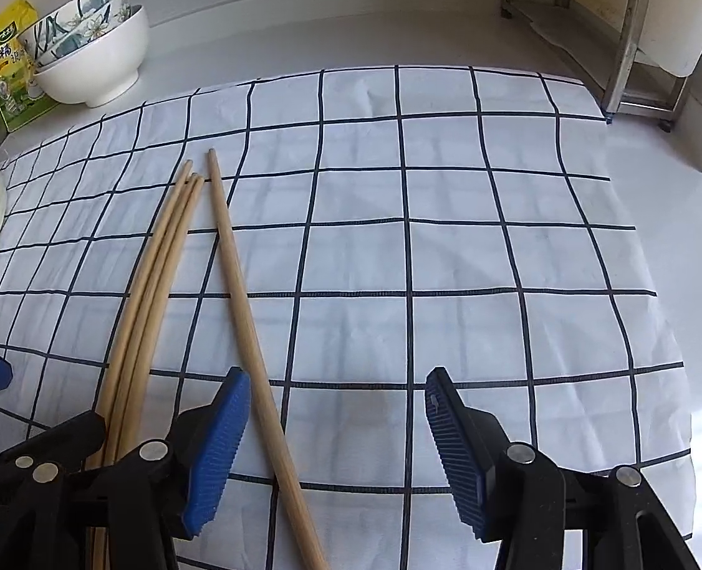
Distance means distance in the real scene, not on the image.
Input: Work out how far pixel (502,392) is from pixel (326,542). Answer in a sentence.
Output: The Euclidean distance from pixel (502,392) to pixel (326,542) measures 8.4 centimetres.
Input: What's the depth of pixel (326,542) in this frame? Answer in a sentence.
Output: Pixel (326,542) is at a depth of 11.0 centimetres.
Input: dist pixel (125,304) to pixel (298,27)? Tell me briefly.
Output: Straight-line distance, pixel (125,304) to pixel (298,27): 32.7 centimetres.
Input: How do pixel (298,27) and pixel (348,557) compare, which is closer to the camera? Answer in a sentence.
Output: Between pixel (298,27) and pixel (348,557), the lens is nearest to pixel (348,557).
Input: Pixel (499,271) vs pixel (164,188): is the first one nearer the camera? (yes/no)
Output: yes
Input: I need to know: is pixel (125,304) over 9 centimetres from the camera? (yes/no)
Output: yes
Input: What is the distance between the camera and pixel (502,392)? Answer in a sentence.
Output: From the look of it, pixel (502,392) is 13.2 centimetres from the camera.
